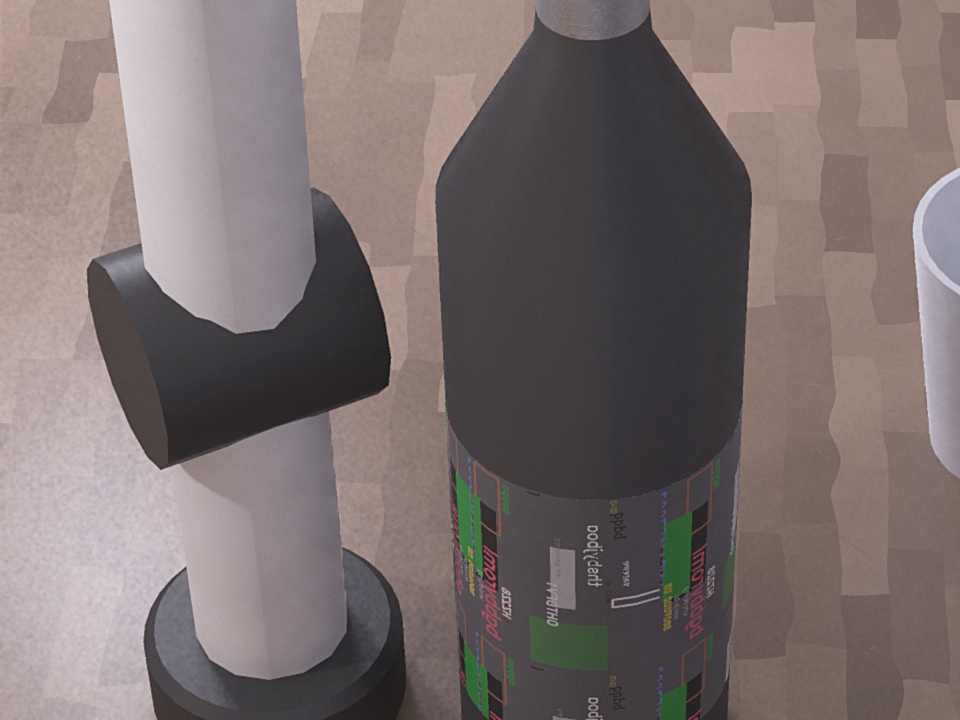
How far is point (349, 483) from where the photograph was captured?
40.54 inches

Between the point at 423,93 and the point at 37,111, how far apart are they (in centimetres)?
16.4

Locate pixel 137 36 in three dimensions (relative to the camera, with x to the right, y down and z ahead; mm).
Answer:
(-90, -85, 745)

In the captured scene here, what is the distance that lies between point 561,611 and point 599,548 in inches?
1.19

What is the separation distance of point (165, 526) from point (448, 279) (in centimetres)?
26.8

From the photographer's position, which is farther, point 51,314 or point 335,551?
point 51,314

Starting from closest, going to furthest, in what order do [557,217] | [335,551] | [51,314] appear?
1. [557,217]
2. [335,551]
3. [51,314]

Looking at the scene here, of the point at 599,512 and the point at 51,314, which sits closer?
the point at 599,512

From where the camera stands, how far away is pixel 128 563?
1003 mm

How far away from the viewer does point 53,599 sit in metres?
0.99

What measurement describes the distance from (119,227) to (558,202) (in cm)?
42.9

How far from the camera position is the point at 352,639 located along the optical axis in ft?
3.04

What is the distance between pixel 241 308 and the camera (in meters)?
0.81

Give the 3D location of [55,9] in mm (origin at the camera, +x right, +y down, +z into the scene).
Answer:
(-189, -156, 1253)

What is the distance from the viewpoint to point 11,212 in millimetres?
1150

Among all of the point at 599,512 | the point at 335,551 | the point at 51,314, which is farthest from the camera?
the point at 51,314

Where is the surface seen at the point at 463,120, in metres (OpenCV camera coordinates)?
(-0.007, -0.101, 1.186)

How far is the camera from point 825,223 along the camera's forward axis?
113.0 cm

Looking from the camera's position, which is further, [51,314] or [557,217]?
[51,314]

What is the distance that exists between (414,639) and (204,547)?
117 millimetres

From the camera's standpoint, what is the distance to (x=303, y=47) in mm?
1227

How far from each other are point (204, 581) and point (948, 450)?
0.941 feet

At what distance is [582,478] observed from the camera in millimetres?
798
